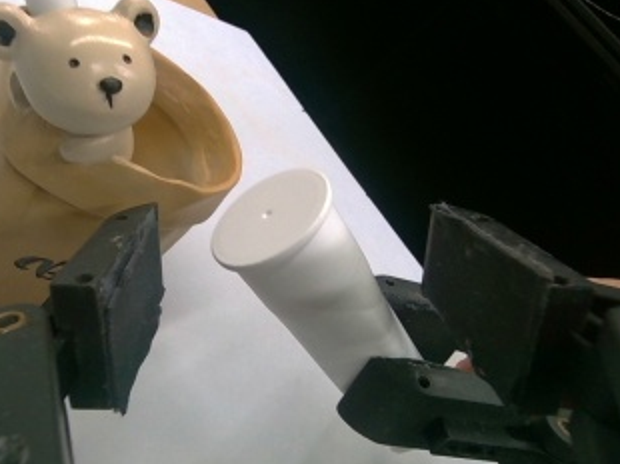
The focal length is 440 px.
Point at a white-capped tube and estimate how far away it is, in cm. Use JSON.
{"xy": [283, 243], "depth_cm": 8.2}
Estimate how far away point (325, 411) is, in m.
0.23
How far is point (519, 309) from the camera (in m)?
0.07
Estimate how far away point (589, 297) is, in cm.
6.6
